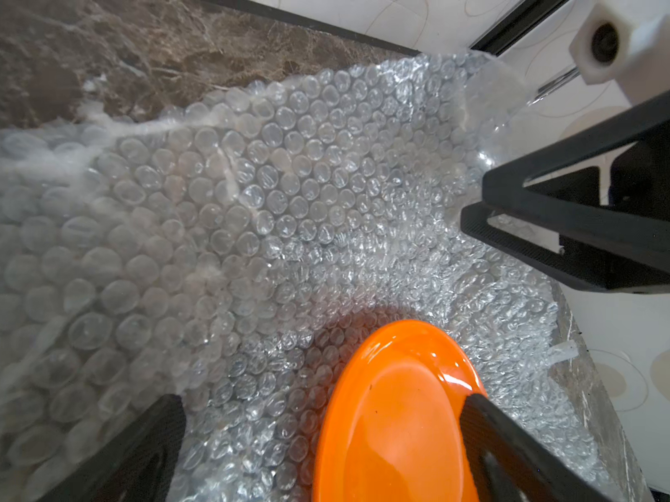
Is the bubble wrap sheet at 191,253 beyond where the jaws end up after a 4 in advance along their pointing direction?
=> No
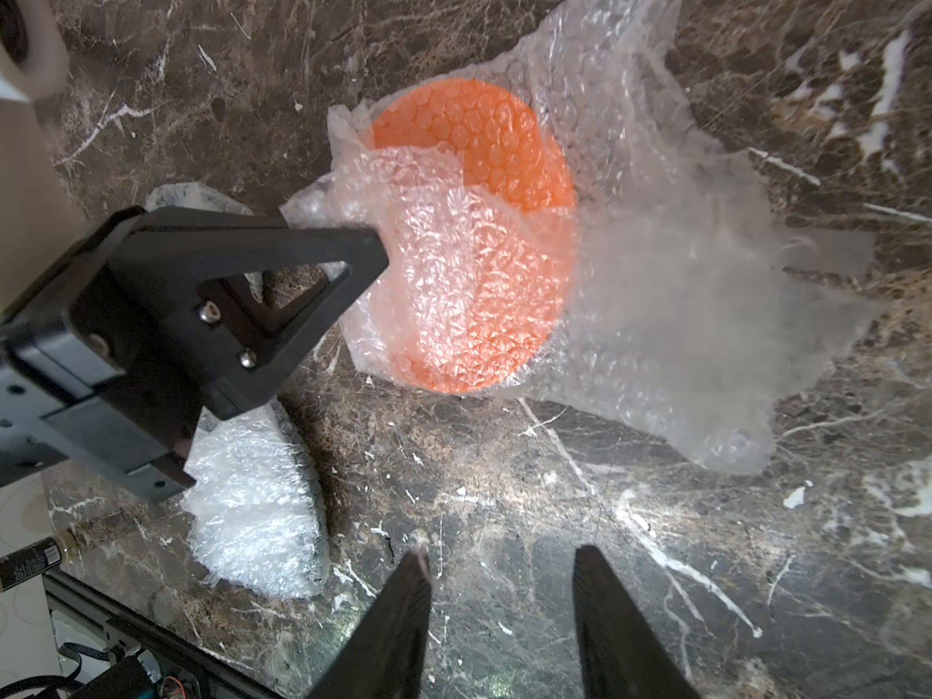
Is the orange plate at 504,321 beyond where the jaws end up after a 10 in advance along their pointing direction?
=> No
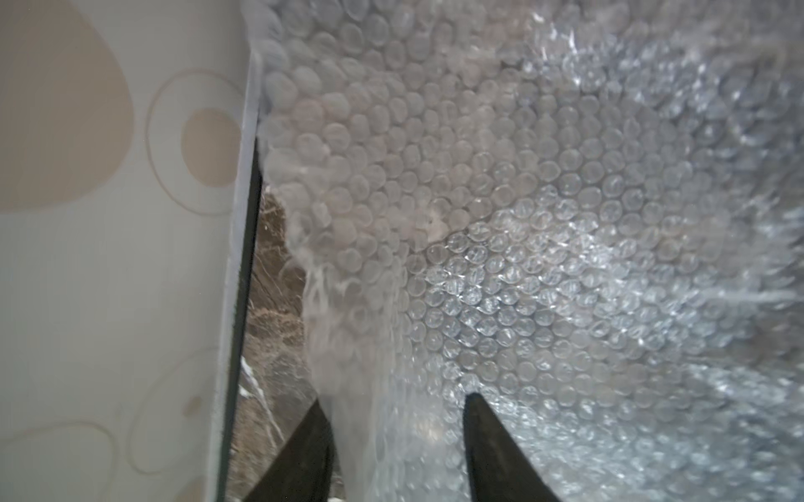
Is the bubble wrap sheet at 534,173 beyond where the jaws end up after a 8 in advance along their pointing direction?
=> No
